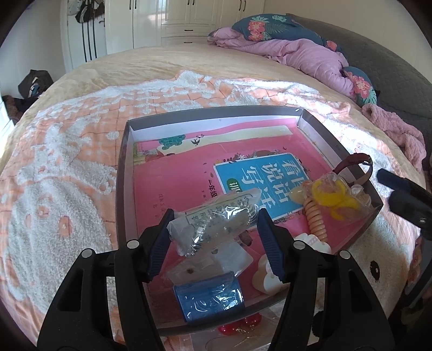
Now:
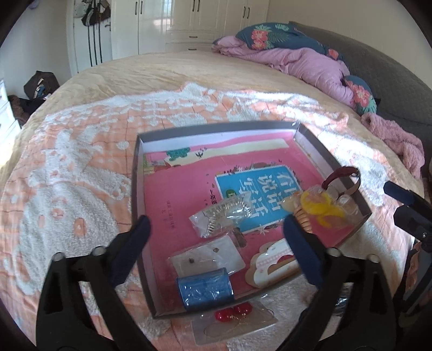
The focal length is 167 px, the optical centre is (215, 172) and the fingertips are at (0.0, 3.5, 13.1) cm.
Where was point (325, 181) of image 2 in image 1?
[335, 169]
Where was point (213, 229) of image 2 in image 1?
[213, 225]
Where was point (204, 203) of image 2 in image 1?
[202, 194]
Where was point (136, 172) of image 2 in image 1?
[124, 163]
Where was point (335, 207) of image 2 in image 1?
[350, 198]
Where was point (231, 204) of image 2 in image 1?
[234, 195]
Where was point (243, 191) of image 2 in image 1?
[247, 181]
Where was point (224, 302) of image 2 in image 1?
[232, 313]
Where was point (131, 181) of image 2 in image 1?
[118, 172]
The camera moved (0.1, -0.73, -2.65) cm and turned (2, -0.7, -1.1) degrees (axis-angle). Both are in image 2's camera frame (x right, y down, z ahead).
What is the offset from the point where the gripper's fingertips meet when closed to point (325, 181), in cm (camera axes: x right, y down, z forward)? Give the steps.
In image 1: (335, 169)
Lens distortion: too large to triangulate
Estimated depth ≈ 21.3 cm
Right of the camera ≈ 16.7 cm
Down from the camera ≈ 1.3 cm
From the fingertips = (right, down, depth) - fingertips = (16.7, 1.3, 21.3) - (0.0, 3.5, 13.1) = (16.7, -2.2, 8.2) cm
Between the fingers? no
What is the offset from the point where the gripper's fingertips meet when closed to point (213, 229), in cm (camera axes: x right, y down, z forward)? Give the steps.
In image 1: (213, 225)
Lens distortion: small
Corrected for the turn = (213, 225) rotated by (-2, 0.7, 1.1) degrees = (214, 231)
Shift in y = 231 - 229 = 2 px, too small to triangulate
Estimated depth ≈ 16.1 cm
Right of the camera ≈ -0.3 cm
Down from the camera ≈ 5.8 cm
From the fingertips = (right, down, depth) - fingertips = (-0.3, 5.8, 16.1) - (0.0, 3.5, 13.1) = (-0.3, 2.3, 3.0) cm
Between the fingers? no
